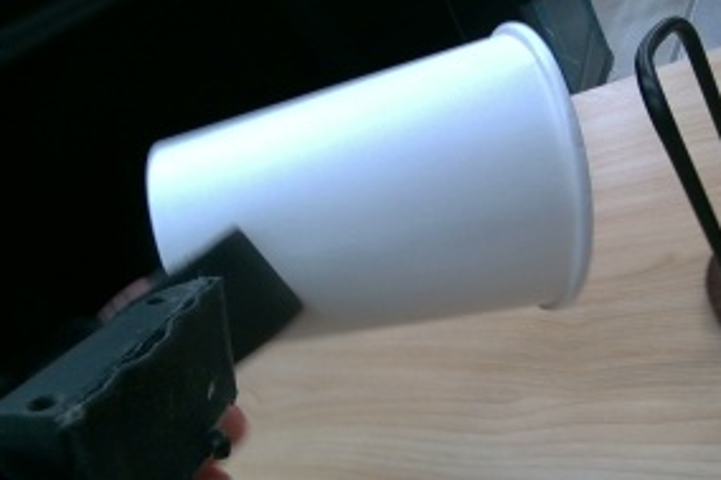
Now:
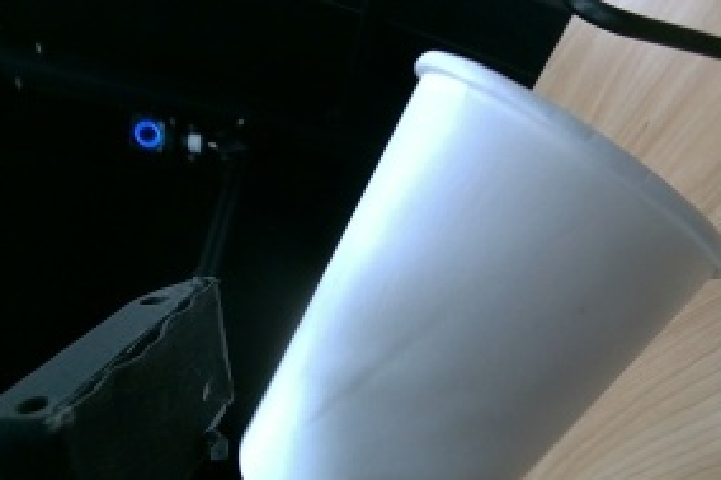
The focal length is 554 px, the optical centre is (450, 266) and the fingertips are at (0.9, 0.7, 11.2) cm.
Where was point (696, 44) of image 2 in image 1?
[687, 180]
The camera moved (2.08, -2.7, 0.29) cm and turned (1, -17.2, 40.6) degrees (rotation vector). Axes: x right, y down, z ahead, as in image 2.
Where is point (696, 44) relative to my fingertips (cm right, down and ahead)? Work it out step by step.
In image 1: (687, 180)
Lens distortion: small
Corrected for the turn = (687, 180) rotated by (-1, 17.2, -40.6) degrees = (762, -42)
Shift in y = -42 - 44 = -86 px
Pixels from centre = -42 - 266 = -308 px
Depth = (focal length * move down - pixels from centre * move ahead) / shift = (554 * (-2.7) - (-308) * 0.29) / (-86) = (-1495.8 - (-89.32)) / (-86) = -1406.48 / (-86) = 16.4 cm
Right of the camera = (x - centre x) * depth / focal length = (696 - 450) * 16.4 / 554 = 7.3 cm
Down from the camera = (y - centre y) * depth / focal length = (44 - 266) * 16.4 / 554 = -6.6 cm
Offset = (right, down, depth) - fingertips = (7.3, -6.6, 16.4) - (0.9, 0.7, 11.2) = (6.4, -7.3, 5.2) cm
Between the fingers? no
